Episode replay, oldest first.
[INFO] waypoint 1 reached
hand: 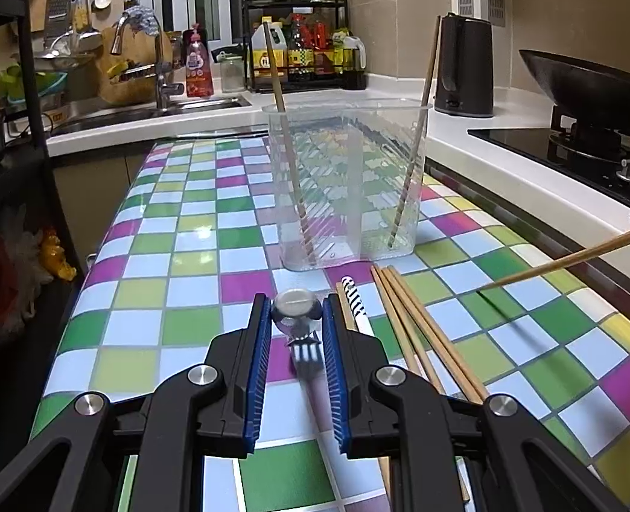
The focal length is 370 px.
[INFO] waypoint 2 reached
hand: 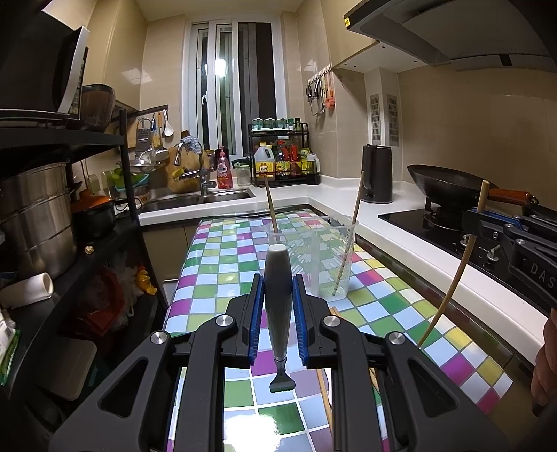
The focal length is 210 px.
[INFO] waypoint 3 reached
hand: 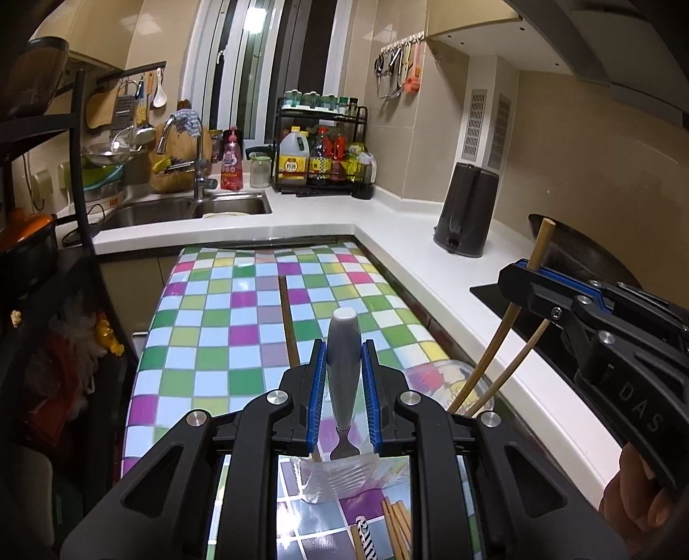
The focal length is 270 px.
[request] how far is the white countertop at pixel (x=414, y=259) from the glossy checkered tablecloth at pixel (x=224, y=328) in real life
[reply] about 43.5 cm
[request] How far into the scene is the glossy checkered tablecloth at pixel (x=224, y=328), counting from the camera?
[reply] about 40.1 cm
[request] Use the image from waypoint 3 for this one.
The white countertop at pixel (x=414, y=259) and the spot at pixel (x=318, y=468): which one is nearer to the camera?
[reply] the spot at pixel (x=318, y=468)
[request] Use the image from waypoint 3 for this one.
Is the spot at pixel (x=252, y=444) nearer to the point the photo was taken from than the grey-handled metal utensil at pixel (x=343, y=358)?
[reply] yes
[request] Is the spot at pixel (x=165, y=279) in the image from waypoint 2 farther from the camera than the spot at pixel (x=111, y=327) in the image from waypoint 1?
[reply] yes
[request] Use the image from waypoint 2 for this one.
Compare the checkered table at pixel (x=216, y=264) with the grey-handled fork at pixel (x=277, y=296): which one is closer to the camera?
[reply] the grey-handled fork
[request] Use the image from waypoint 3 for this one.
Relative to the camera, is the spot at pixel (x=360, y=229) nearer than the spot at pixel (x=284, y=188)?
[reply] yes
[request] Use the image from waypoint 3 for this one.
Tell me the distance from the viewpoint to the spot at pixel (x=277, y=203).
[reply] about 89.1 cm
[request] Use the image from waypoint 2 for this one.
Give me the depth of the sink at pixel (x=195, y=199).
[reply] about 128.8 cm
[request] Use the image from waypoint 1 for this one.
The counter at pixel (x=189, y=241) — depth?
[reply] about 40.6 cm
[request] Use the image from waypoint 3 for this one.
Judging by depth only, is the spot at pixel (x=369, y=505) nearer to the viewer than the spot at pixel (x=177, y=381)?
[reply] yes
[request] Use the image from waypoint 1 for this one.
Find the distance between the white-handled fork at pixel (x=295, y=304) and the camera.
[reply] about 12.4 cm
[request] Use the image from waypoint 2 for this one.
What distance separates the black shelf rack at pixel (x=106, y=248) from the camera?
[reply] about 52.8 cm
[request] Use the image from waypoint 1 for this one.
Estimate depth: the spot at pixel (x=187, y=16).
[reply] about 121.8 cm
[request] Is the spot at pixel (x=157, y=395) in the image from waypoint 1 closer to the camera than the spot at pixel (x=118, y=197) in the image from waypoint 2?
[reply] yes
